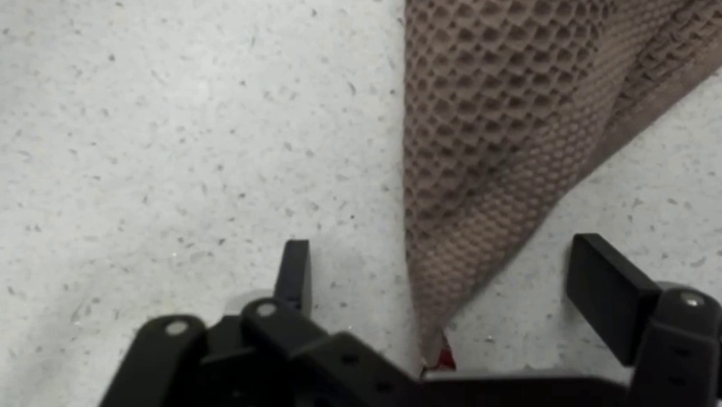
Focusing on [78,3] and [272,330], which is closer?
[272,330]

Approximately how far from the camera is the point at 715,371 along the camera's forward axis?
0.088 metres

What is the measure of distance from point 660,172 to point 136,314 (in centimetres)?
17.6

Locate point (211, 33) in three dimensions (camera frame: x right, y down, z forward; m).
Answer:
(-0.047, -0.053, 0.160)

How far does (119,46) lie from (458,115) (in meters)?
0.108

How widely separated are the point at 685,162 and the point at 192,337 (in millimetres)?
151

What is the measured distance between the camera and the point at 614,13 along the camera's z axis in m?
0.141

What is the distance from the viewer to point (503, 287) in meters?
0.171

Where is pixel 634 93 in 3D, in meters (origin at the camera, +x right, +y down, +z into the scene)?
(0.081, -0.033, 0.158)

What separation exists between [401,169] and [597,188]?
6.1cm

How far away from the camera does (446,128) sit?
141 mm

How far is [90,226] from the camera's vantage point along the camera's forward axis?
17.1cm

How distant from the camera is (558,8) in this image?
0.420ft

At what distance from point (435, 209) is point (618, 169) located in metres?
0.060

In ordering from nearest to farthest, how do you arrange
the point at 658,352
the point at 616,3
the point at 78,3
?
the point at 658,352
the point at 616,3
the point at 78,3

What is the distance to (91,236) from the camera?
172mm

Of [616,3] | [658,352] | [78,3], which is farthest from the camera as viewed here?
[78,3]

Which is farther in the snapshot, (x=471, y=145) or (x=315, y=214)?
(x=315, y=214)

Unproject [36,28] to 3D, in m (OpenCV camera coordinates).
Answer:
(-0.103, -0.055, 0.161)

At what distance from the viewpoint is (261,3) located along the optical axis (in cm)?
15.9

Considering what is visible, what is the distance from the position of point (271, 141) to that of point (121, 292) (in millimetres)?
74

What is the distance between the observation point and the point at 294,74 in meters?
0.162
